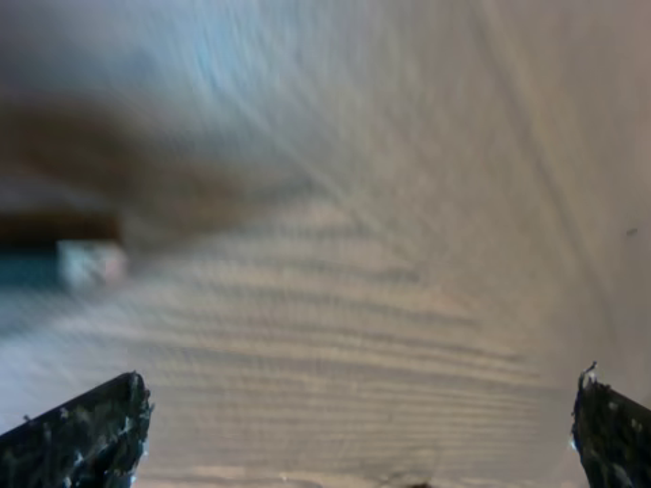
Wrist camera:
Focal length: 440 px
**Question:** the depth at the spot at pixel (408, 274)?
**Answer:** Estimated at 20.8cm.

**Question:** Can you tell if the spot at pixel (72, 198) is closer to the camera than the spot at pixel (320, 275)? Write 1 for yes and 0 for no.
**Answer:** 1

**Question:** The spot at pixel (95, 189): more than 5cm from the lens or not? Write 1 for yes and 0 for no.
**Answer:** 1

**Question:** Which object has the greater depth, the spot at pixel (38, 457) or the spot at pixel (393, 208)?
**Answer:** It would be the spot at pixel (393, 208).

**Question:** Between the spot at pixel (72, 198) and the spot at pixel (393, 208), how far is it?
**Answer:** I'd say 11.3cm.

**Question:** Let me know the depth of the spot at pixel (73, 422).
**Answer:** Its depth is about 7.6cm.

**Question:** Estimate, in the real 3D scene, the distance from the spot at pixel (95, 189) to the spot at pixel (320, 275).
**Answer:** Somewhere around 8.5cm.

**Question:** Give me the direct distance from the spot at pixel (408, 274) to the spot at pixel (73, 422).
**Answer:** About 15.5cm.

